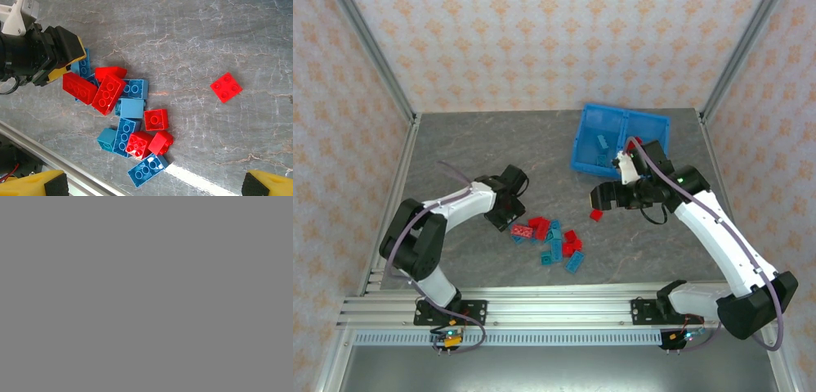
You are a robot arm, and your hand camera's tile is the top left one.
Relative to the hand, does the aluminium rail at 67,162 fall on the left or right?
left
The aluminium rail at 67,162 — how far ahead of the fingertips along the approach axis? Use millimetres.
251
